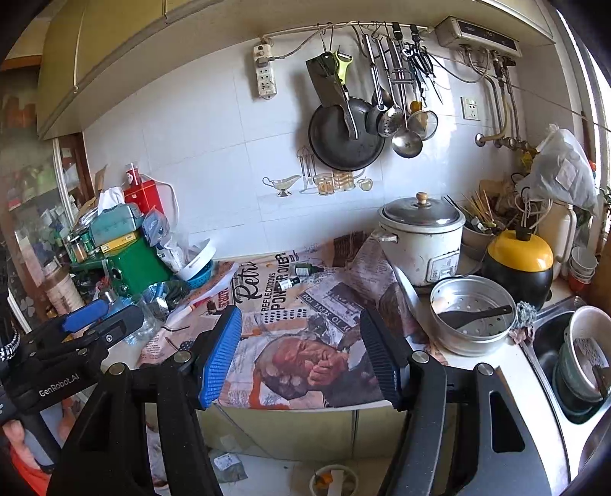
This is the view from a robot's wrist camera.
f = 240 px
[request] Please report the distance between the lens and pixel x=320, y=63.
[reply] 49 cm
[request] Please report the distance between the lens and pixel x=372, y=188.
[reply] 73 cm
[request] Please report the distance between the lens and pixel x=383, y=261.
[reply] 58 cm
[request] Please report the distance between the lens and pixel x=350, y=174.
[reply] 72 cm
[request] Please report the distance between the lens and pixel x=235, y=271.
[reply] 81 cm
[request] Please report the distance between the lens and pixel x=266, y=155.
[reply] 71 cm
